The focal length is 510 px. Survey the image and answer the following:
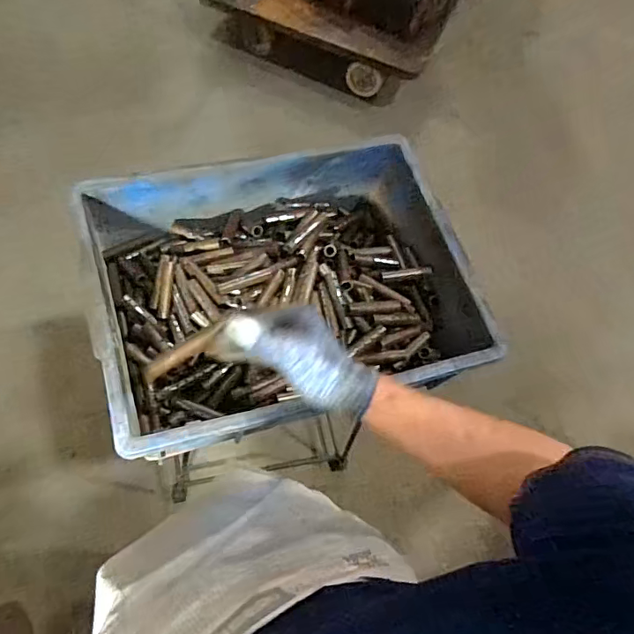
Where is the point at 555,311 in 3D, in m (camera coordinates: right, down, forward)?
(1.000, -0.019, 2.290)

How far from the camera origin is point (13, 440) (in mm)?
1281

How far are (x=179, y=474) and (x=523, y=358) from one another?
5.455ft

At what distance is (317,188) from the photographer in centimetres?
80.0

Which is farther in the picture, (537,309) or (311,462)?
(537,309)

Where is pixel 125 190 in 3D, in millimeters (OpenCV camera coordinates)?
(-248, -163, 642)

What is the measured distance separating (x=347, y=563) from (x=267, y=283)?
0.386m

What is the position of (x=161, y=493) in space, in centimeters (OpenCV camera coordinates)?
(-38.7, 44.0, 123.2)

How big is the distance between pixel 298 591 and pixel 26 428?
1209 mm

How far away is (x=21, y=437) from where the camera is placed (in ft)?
4.216

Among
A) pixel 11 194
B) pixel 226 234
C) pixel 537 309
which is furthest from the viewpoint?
pixel 537 309

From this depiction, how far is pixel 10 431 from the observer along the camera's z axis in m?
1.284

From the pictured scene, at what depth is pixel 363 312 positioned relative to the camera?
67.5cm

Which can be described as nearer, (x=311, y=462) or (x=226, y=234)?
(x=226, y=234)

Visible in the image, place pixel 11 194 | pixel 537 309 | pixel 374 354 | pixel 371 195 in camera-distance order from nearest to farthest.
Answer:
1. pixel 374 354
2. pixel 371 195
3. pixel 11 194
4. pixel 537 309

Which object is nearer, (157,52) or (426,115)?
(157,52)

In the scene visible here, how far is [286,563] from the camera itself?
0.421 m

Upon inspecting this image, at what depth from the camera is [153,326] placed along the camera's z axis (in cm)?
65.3

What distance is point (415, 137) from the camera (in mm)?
2143

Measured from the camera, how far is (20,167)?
180.5 centimetres

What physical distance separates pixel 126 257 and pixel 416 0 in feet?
5.409

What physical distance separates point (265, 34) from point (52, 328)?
140.5cm

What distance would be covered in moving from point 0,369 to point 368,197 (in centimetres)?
110.3
